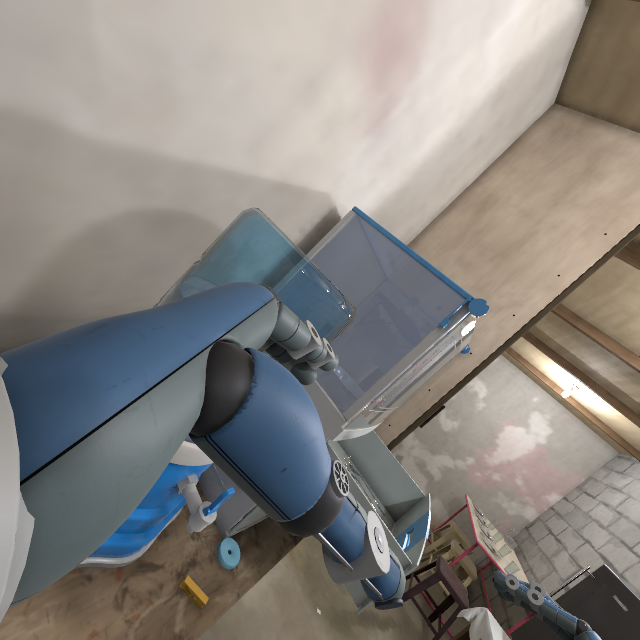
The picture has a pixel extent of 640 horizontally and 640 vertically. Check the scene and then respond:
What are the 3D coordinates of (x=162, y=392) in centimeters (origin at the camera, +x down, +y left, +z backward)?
(2.1, 4.6, -8.4)

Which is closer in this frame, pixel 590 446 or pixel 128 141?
pixel 128 141

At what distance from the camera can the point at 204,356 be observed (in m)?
0.106

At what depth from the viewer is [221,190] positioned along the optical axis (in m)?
0.562

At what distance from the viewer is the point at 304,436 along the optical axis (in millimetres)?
123

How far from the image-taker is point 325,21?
1.548ft

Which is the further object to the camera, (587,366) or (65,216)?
(587,366)

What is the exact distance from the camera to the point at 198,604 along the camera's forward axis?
514 millimetres

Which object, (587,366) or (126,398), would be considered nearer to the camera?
(126,398)

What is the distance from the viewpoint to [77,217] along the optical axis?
45.3 cm

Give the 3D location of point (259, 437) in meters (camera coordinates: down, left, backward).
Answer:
(0.045, 0.023, -0.112)

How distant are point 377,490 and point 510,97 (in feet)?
4.378

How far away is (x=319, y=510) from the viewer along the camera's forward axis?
13.0cm

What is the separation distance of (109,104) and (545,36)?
1.140 metres

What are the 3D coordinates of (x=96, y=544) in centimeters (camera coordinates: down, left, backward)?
(5.8, 5.8, -7.5)

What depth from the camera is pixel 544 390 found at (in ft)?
12.982

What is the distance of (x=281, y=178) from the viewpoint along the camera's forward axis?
2.044 ft

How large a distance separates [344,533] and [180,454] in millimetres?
366

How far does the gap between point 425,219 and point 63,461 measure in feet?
4.096

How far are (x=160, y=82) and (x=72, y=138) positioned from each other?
14.1cm

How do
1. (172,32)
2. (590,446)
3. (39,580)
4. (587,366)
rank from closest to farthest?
(39,580) < (172,32) < (587,366) < (590,446)

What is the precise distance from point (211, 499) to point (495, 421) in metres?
4.479

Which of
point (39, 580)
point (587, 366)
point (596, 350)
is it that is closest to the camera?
point (39, 580)
